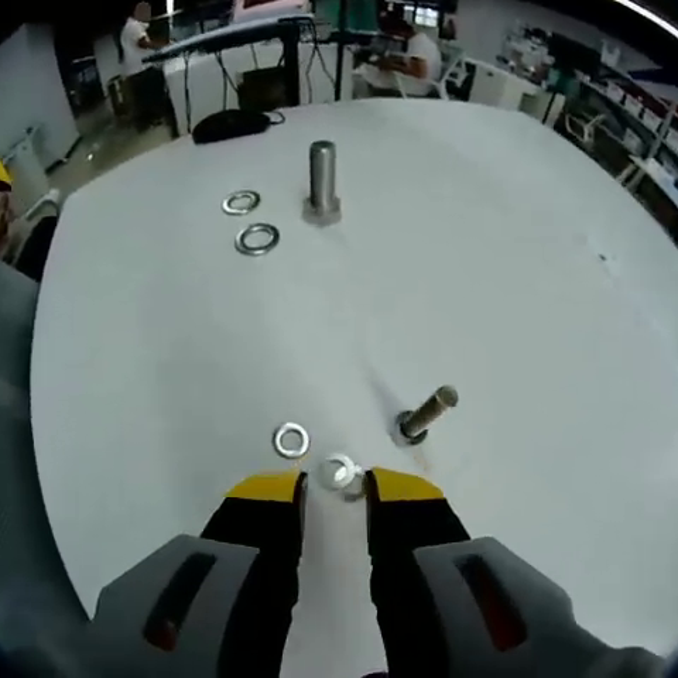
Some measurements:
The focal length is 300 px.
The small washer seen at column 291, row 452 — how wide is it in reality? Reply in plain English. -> 1.9cm or so.
